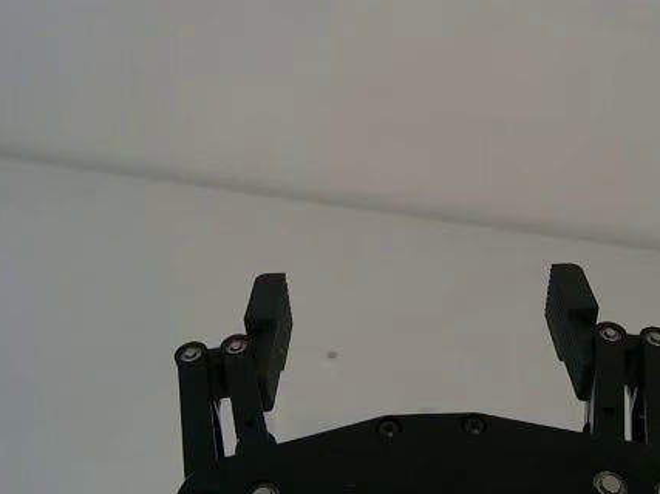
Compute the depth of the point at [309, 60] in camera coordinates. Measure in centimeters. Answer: 45.8 centimeters
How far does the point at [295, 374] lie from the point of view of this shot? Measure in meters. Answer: 0.355 meters
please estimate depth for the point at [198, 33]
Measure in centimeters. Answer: 48.0 centimeters
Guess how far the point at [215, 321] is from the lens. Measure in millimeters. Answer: 393 millimeters
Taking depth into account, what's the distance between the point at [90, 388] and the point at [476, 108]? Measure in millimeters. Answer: 307 millimeters
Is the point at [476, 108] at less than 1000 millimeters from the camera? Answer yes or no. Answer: yes
